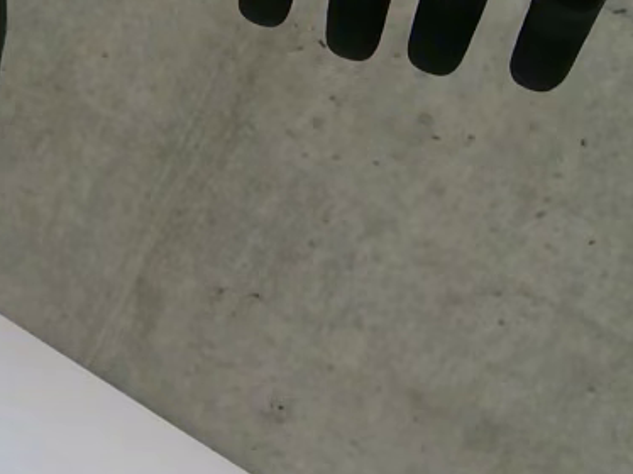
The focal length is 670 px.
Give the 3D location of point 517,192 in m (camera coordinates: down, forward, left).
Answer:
(-0.042, 0.649, -0.188)

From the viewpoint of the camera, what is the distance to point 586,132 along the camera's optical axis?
638 millimetres

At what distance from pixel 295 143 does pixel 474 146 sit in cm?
17.5

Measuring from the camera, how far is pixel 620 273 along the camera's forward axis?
2.083ft

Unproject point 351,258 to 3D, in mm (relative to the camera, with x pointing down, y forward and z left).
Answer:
(21, 675, -34)

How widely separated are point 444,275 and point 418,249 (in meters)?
0.034

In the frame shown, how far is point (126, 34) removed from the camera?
2.330ft

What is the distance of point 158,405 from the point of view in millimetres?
711

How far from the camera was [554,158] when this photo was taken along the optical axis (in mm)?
643

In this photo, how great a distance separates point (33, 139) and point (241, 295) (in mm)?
299

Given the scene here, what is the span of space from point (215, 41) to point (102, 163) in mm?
181

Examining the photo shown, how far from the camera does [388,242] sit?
2.193 ft

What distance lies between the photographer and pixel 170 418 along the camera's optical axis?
2.324 feet

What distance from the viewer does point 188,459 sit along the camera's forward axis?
65.0 cm

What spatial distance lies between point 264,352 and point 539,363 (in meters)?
0.266

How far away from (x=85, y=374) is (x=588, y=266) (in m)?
0.521

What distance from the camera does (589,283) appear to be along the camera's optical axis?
2.097 feet

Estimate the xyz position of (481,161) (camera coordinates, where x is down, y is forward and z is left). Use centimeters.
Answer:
(-7.2, 65.4, -15.6)
